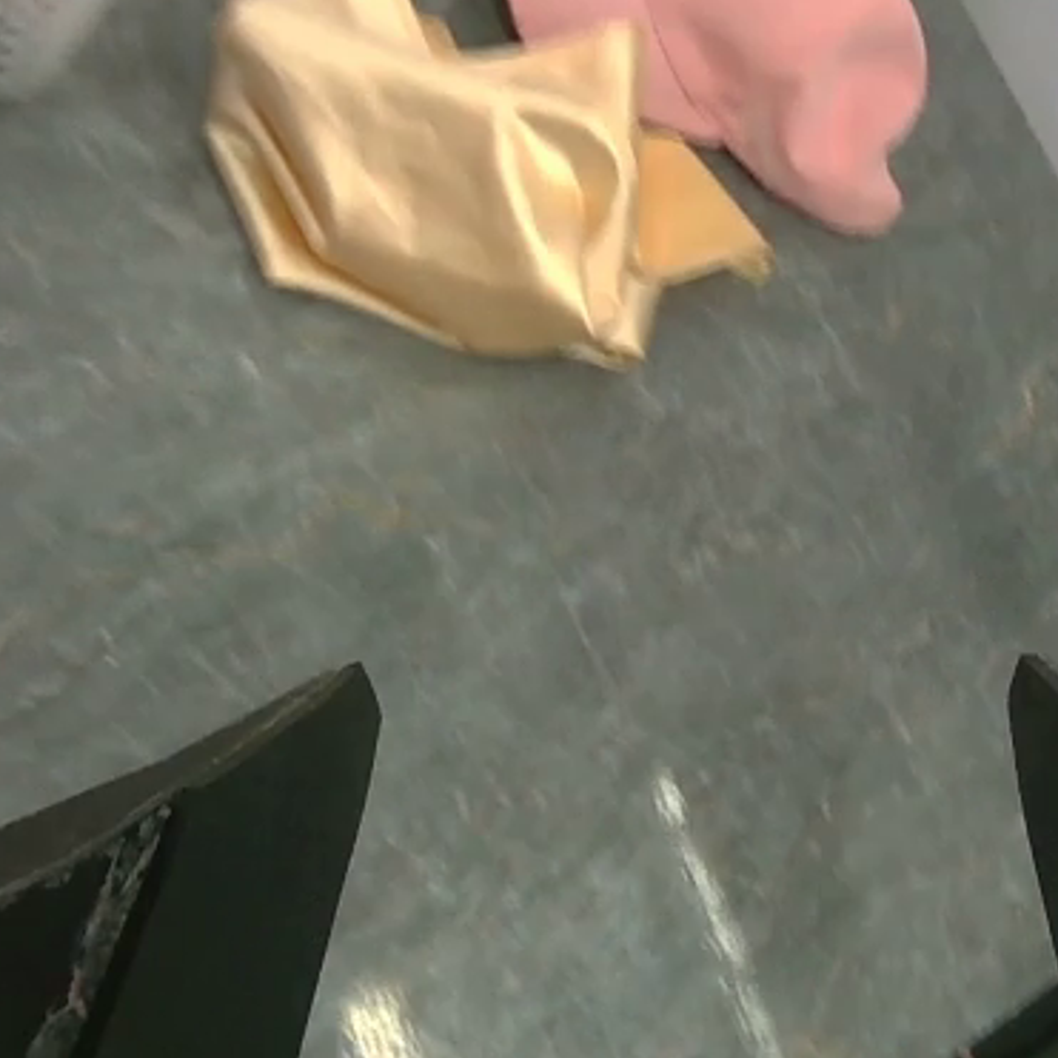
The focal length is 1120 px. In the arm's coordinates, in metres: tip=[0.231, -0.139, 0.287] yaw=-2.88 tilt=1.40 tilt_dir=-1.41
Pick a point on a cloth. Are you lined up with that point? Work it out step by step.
Cloth: at (429, 183)
Going straight down, the gripper lands at: (257, 955)
Error right in the picture ~ 0.001 m
Error up in the picture ~ 0.285 m
Picture right, in the arm's axes = (cos(yaw), sin(yaw)) = (cos(-2.88), sin(-2.88)) = (-0.966, -0.259)
Picture up, in the arm's axes = (-sin(yaw), cos(yaw)) = (0.259, -0.966)
Move = error right * picture right + error up * picture up = 0.001 * (-0.966, -0.259) + 0.285 * (0.259, -0.966) = (0.073, -0.276) m
New position = tip + move = (0.231, -0.139) + (0.073, -0.276) = (0.304, -0.415) m
Distance to move = sqrt(0.073**2 + (-0.276)**2) = 0.285 m
Lined up (within 0.02 m)? 0.285 >= 0.02, so no
